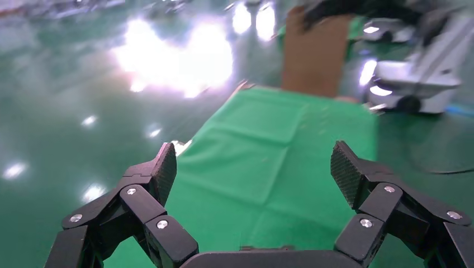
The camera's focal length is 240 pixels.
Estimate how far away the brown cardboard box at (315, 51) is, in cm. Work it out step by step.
Actual size ~ 33.5 cm
Edges: (284, 47), (344, 56)
Size in the image = sqrt((344 - 284)**2 + (56 - 47)**2) = 61 px
Distance from the camera = focal length * actual size / size in the image = 240 * 33.5 / 61 = 131.8 cm
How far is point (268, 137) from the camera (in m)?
0.819
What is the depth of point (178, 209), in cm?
59.7
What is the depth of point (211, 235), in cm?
54.7
